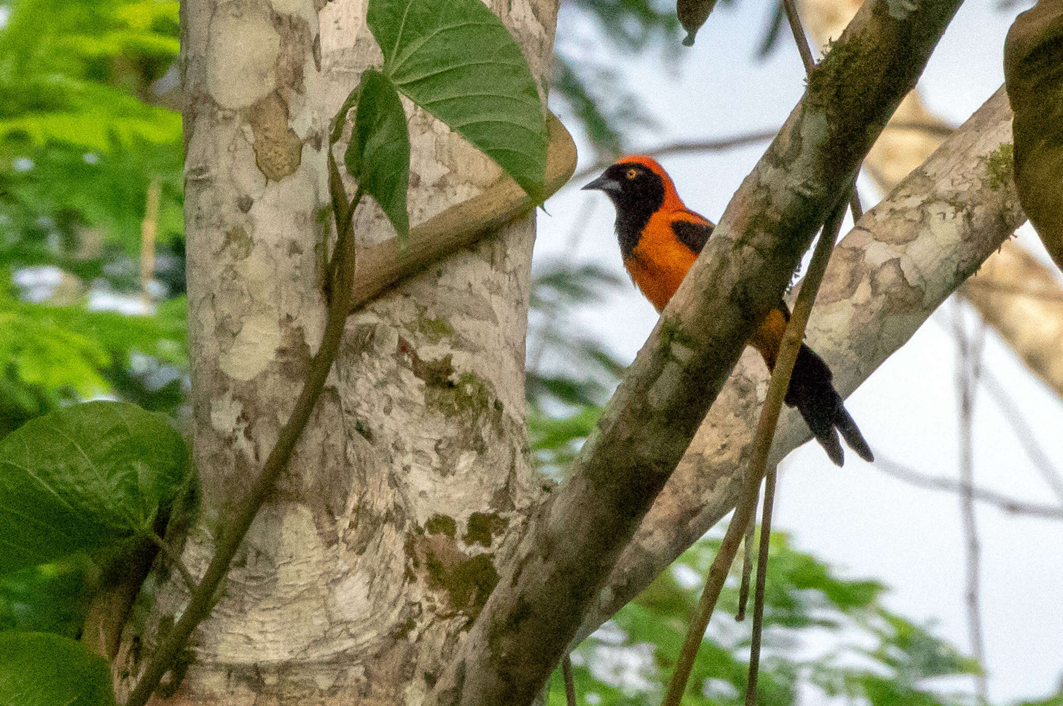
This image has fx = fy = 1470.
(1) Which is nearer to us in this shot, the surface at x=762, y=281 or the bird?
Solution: surface at x=762, y=281
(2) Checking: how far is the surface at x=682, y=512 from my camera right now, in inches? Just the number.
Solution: 18.5
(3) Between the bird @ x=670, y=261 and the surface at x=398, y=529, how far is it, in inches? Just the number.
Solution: 11.1
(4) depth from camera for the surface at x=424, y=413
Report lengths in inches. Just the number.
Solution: 17.9
